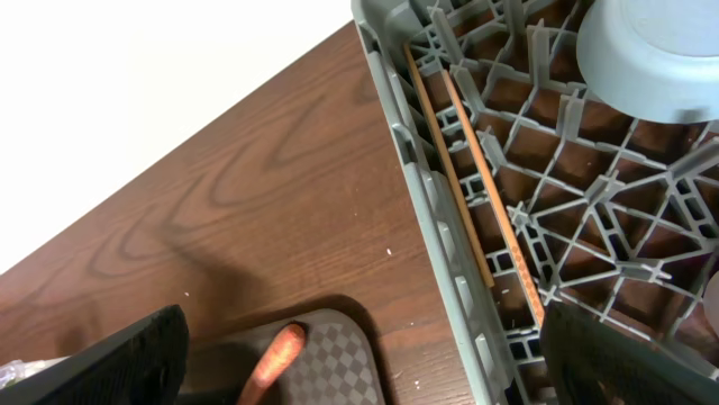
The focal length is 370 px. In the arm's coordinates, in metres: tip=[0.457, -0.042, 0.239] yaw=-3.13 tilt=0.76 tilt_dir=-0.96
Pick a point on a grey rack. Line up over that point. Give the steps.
Grey rack: at (643, 192)
Where the gripper would land: (484, 291)
Error right in the image ≈ 0.109 m
Error up in the image ≈ 0.072 m
Image right, in the arm's axes = (cos(yaw), sin(yaw)) = (cos(-3.13), sin(-3.13)) = (-1.000, -0.012)
Image up, in the arm's axes = (-sin(yaw), cos(yaw)) = (0.012, -1.000)
Move = error right * image right + error up * image up = 0.109 * (-1.000, -0.012) + 0.072 * (0.012, -1.000) = (-0.108, -0.073) m
New position = tip + move = (0.457, -0.042) + (-0.108, -0.073) = (0.349, -0.115) m
Distance to move = sqrt((-0.108)^2 + (-0.073)^2) = 0.130 m
Already lined up (within 0.02 m)? 0.130 >= 0.02, so no
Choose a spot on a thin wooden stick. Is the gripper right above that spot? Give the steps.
Thin wooden stick: at (430, 117)
Where the gripper would land: (484, 291)
Error right in the image ≈ -0.042 m
Error up in the image ≈ 0.152 m
Image right, in the arm's axes = (cos(yaw), sin(yaw)) = (cos(-3.13), sin(-3.13)) = (-1.000, -0.012)
Image up, in the arm's axes = (-sin(yaw), cos(yaw)) = (0.012, -1.000)
Move = error right * image right + error up * image up = -0.042 * (-1.000, -0.012) + 0.152 * (0.012, -1.000) = (0.044, -0.151) m
New position = tip + move = (0.457, -0.042) + (0.044, -0.151) = (0.501, -0.193) m
Distance to move = sqrt(0.044^2 + (-0.151)^2) = 0.157 m
Lined up (within 0.02 m)? 0.157 >= 0.02, so no
